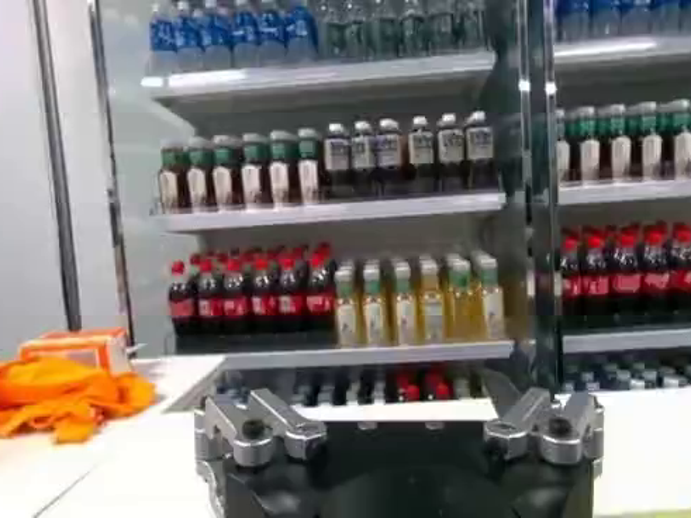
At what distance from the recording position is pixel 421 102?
4.479 feet

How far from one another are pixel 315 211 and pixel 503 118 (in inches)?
19.86

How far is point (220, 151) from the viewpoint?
1.200 metres

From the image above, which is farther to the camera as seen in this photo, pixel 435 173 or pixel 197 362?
pixel 435 173

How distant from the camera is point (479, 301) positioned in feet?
3.752

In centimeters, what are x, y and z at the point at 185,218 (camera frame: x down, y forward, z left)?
(-10.2, 119.6, 40.6)

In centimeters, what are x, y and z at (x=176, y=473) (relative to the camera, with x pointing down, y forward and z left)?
(22.7, 49.3, 17.8)

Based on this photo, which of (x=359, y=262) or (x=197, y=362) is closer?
(x=197, y=362)

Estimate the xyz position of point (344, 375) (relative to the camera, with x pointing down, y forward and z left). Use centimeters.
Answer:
(34.7, 138.7, 0.3)

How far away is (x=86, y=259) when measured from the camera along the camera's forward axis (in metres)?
1.864

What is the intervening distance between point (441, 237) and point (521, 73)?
549 mm

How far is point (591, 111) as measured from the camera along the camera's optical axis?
1131 millimetres

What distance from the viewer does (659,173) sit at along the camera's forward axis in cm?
111.9

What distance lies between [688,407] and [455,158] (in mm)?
763

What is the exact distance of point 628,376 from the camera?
1.154m

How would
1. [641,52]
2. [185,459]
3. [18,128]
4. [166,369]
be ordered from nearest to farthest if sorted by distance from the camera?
1. [185,459]
2. [166,369]
3. [641,52]
4. [18,128]

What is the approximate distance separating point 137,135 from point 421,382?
109.4cm

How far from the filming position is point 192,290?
120.3cm

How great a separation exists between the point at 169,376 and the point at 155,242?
0.817 m

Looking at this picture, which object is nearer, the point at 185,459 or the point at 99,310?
the point at 185,459

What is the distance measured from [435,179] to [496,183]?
150 mm

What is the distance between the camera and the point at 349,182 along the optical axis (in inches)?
47.00

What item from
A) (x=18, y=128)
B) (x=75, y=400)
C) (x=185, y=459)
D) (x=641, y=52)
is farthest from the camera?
(x=18, y=128)
